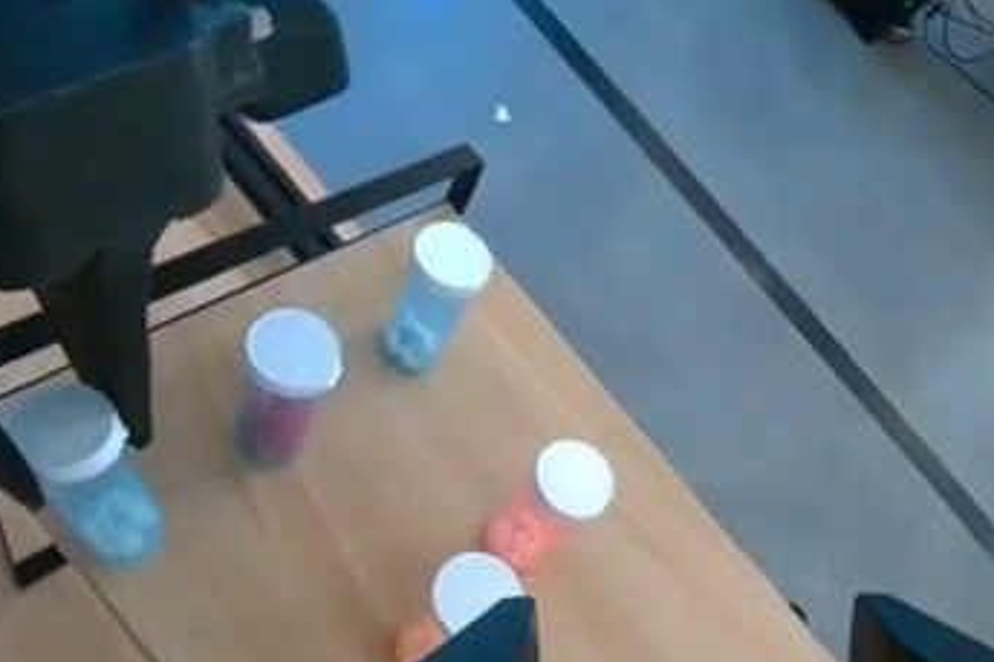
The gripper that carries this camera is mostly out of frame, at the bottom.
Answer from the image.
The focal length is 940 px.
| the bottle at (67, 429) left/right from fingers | left by 15.1 cm |
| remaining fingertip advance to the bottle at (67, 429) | 12.8 cm |
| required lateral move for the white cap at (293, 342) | left |
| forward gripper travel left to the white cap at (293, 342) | 17.2 cm |
